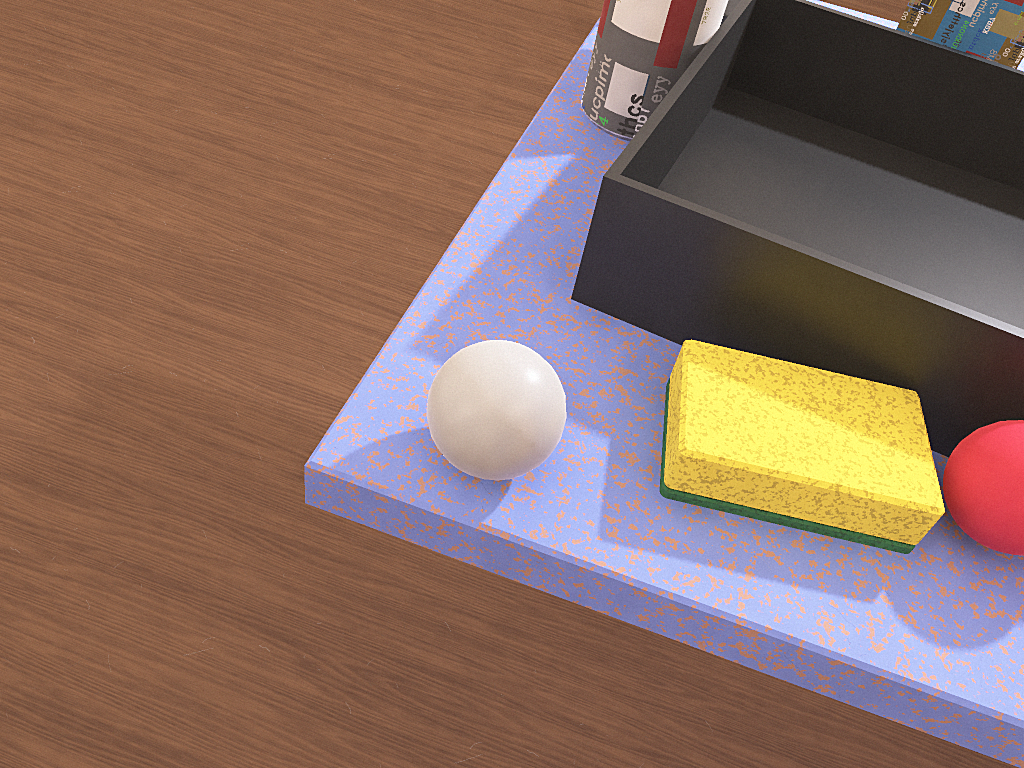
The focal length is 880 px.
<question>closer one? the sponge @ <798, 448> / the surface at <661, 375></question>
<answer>sponge @ <798, 448></answer>
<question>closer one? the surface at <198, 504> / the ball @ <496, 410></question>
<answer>ball @ <496, 410></answer>
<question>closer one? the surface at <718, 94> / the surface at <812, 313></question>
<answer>surface at <812, 313></answer>
